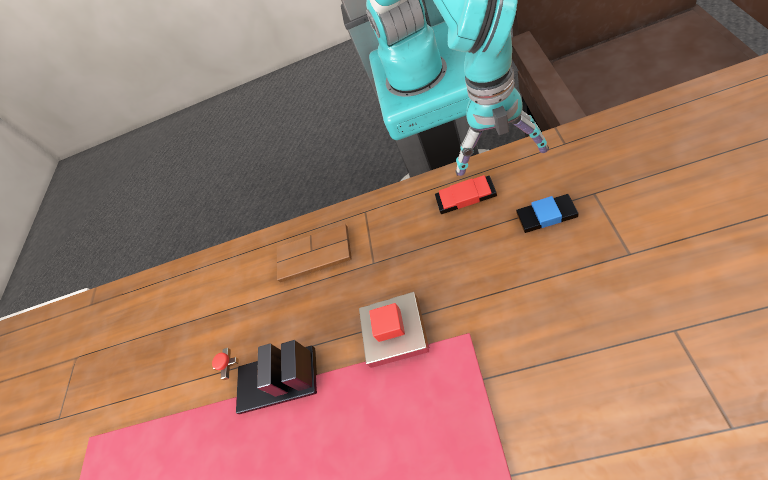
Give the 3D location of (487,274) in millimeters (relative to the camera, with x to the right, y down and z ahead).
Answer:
(190, 63, 799)

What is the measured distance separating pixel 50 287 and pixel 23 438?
185.2 centimetres

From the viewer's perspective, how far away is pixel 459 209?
0.897 m

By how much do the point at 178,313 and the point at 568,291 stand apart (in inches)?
32.69

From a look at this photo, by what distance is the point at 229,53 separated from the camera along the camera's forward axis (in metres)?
2.762

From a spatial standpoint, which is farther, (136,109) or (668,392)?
(136,109)

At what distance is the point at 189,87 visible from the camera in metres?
2.906

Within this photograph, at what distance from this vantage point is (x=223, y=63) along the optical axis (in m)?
2.808

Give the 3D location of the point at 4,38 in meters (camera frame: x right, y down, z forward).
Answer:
(-2.180, -1.157, 2.496)

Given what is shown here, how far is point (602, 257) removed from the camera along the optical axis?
2.450 feet

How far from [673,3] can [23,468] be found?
201.2 cm

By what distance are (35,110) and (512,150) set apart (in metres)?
3.296

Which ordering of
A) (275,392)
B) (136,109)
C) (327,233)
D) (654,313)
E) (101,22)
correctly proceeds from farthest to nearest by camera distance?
(136,109), (101,22), (327,233), (275,392), (654,313)

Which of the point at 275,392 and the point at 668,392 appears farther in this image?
the point at 275,392

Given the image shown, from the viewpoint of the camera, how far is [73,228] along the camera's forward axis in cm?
268.1

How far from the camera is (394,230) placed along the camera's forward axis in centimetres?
92.3

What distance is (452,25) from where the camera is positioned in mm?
488

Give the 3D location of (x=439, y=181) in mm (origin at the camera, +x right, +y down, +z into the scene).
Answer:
(122, -128, 954)

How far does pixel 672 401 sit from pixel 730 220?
1.057 ft

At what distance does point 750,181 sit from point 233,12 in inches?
105.60

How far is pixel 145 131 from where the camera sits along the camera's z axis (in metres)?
3.034

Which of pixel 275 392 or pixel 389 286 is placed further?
pixel 389 286

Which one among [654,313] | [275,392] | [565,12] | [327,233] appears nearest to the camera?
[654,313]
